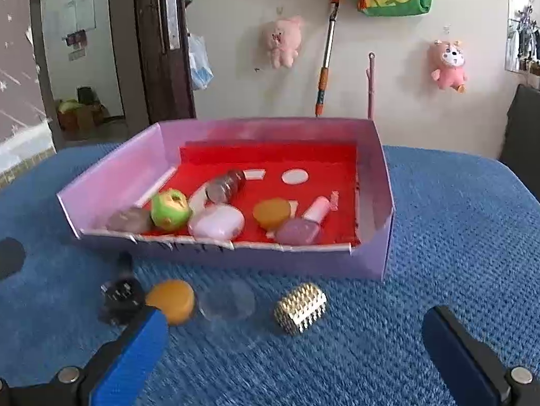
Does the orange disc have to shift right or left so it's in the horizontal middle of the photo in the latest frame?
Right.
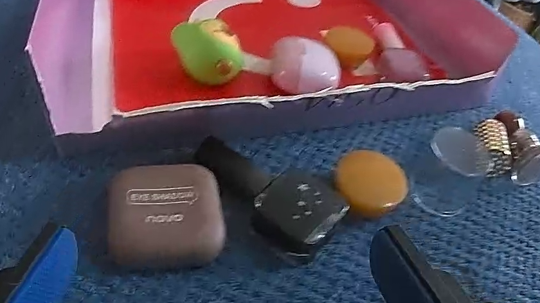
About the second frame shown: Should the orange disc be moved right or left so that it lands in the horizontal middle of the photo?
Left.
